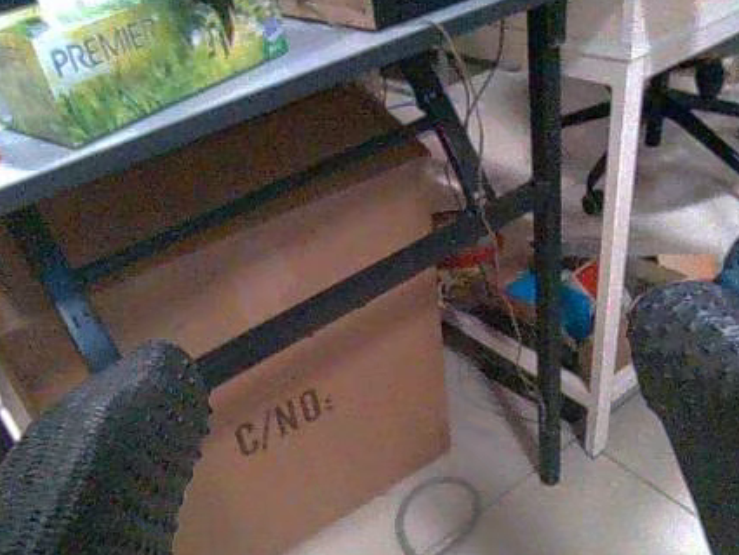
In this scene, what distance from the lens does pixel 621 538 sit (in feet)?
3.081

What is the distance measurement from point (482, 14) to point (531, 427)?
0.726 m

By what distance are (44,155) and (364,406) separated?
594 millimetres

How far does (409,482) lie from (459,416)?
153 millimetres

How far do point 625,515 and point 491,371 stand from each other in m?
0.340

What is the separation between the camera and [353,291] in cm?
66.5

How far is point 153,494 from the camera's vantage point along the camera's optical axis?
8.0cm

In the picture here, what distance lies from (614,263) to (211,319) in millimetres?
494

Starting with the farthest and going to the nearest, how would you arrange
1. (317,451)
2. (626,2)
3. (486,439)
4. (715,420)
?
1. (486,439)
2. (317,451)
3. (626,2)
4. (715,420)

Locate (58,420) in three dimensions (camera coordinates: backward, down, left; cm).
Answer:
(-7.5, 1.5, 3.4)

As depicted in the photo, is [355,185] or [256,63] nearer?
[256,63]

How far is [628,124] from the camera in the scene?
0.788m

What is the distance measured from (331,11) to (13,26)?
0.236 metres

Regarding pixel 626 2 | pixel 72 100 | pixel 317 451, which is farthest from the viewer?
pixel 317 451

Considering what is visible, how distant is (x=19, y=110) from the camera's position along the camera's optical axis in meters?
0.439

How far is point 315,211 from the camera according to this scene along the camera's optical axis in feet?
2.482

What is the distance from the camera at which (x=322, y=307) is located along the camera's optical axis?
64.5 centimetres

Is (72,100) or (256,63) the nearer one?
(72,100)

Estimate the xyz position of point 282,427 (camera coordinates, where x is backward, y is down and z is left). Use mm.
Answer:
(-860, 184, 107)

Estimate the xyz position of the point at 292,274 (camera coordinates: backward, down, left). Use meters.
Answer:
(-0.768, -0.003, 0.083)

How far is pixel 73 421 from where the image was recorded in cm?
7.4

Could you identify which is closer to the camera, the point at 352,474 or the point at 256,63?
the point at 256,63

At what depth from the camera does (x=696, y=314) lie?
9.0cm
